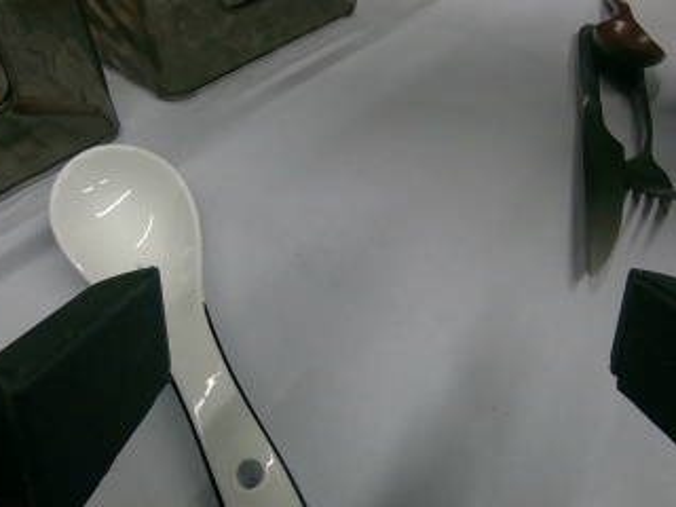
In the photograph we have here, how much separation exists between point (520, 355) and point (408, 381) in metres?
0.04

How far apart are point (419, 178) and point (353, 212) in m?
0.04

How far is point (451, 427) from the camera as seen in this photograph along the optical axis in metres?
0.13

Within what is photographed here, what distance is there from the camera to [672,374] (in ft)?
0.22

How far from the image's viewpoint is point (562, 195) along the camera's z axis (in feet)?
0.65

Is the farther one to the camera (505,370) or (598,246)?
(598,246)

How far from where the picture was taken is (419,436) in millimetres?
128

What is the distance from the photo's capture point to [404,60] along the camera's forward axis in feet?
0.85

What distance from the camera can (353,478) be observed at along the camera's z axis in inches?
4.70

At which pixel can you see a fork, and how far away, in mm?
[658,180], 202 mm

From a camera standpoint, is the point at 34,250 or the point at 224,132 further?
the point at 224,132

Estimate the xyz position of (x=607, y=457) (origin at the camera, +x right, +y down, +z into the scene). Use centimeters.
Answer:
(7.7, 5.8, 12.8)

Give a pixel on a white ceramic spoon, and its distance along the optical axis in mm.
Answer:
(127, 216), 151 mm

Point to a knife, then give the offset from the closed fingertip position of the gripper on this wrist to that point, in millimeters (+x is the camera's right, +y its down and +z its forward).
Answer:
[598,180], offset (101, -39, 83)

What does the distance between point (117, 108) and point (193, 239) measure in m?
0.10

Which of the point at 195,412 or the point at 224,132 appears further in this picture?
the point at 224,132

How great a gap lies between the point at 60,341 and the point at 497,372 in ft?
0.40

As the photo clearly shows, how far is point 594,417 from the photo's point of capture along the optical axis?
5.32 inches

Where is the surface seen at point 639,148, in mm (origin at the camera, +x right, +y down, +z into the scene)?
(150, -52, 223)

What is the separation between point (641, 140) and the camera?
0.23 metres
